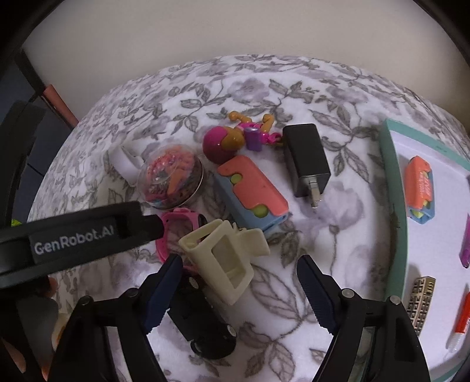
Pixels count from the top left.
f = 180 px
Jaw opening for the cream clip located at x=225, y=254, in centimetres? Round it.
Something like 5 centimetres.
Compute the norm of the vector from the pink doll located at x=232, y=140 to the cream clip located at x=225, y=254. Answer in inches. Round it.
My estimate is 4 inches.
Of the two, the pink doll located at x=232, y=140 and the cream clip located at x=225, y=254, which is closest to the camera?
Going with the cream clip.
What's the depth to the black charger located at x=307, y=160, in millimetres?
122 millimetres.
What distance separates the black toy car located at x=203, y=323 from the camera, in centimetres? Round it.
Looks like 10 centimetres.
